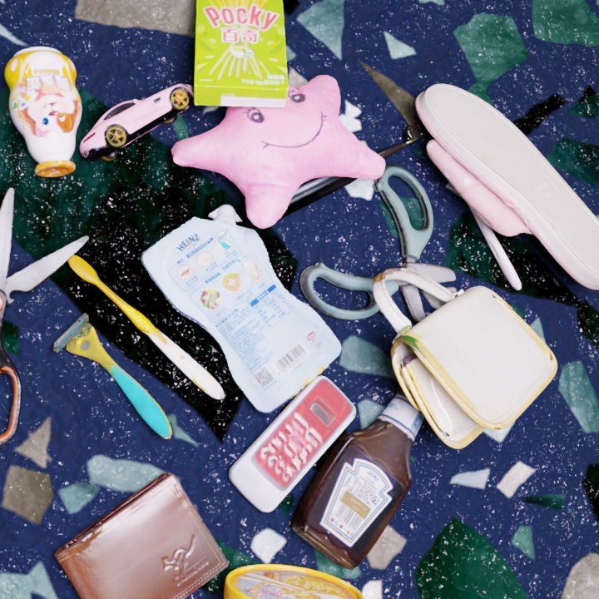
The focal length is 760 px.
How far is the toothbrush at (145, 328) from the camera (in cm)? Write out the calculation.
Opposite edges: (71, 257), (223, 398)
True span across the line of sight ≈ 19.1 cm
Span in the image = √((223 − 71)² + (398 − 257)²) = 207 px
Depth = focal length × true span / span in the image = 760 × 19.1 / 207 = 70.1 cm
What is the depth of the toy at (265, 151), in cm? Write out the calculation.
Opposite edges: (173, 162), (339, 88)
True span across the line of sight ≈ 17.3 cm
Span in the image = √((339 − 173)² + (162 − 88)²) = 182 px
Depth = focal length × true span / span in the image = 760 × 17.3 / 182 = 72.2 cm
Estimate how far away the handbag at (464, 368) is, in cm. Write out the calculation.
Opposite edges: (385, 270), (512, 424)
True span across the line of sight ≈ 19.2 cm
Span in the image = √((512 − 385)² + (424 − 270)²) = 200 px
Depth = focal length × true span / span in the image = 760 × 19.2 / 200 = 73.0 cm
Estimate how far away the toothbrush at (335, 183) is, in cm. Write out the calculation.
Opposite edges: (289, 205), (424, 131)
True span across the line of sight ≈ 15.6 cm
Span in the image = √((424 − 289)² + (205 − 131)²) = 154 px
Depth = focal length × true span / span in the image = 760 × 15.6 / 154 = 77.0 cm
